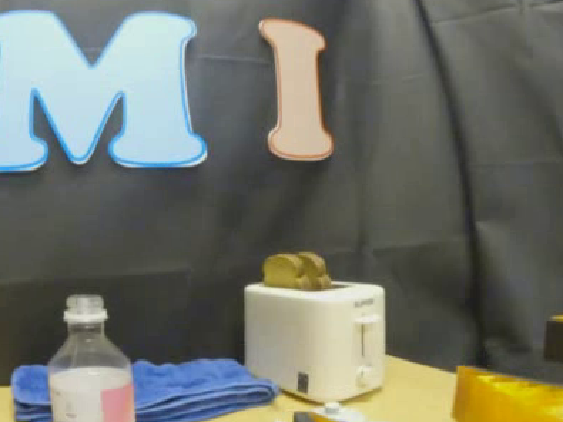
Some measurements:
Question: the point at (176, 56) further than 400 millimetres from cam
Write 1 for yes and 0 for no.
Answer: 1

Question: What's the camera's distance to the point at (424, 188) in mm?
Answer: The point at (424, 188) sits 933 millimetres from the camera.

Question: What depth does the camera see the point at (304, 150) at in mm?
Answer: Along the camera's viewing axis, the point at (304, 150) is 825 millimetres out.

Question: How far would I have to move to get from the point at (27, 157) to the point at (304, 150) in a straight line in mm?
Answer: Measured in 3D, the distance from the point at (27, 157) to the point at (304, 150) is 476 millimetres.

